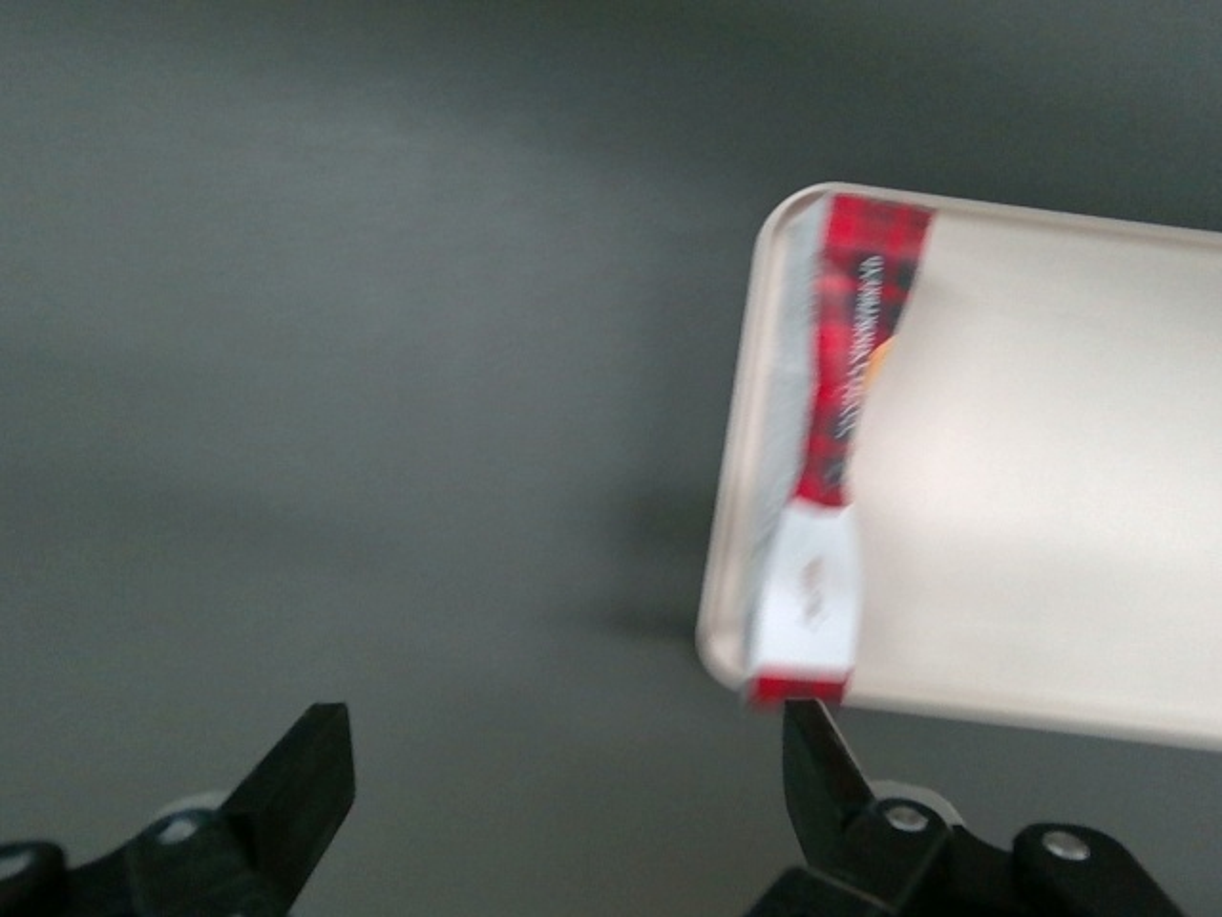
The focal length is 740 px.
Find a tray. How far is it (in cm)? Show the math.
Pixel: (1072, 480)
Edges: (955, 714), (1023, 209)
Size in the image = sqrt((1023 - 955)^2 + (714 - 209)^2) = 510 px
True size ≈ 27.3 cm
Depth = focal length * true size / size in the image = 740 * 27.3 / 510 = 39.6 cm
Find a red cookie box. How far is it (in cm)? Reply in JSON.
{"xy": [831, 461], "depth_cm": 29.1}
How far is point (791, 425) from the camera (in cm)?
38.4
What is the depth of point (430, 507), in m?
0.400
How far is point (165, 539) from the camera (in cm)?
40.4
